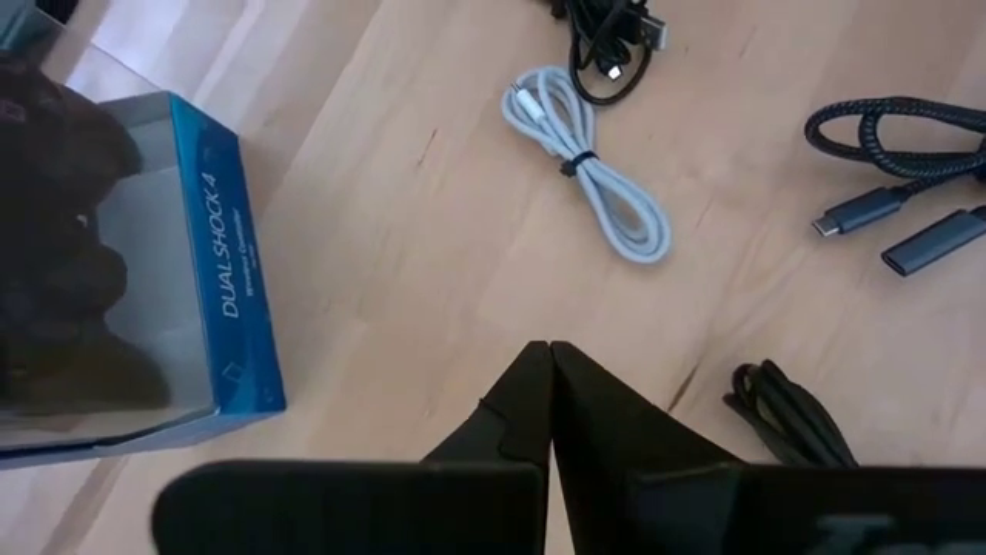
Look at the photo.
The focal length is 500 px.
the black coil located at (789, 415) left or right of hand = Right.
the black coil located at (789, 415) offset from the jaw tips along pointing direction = 6.6 cm.
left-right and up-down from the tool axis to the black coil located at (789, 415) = Right by 10.2 cm, then down by 5.8 cm.
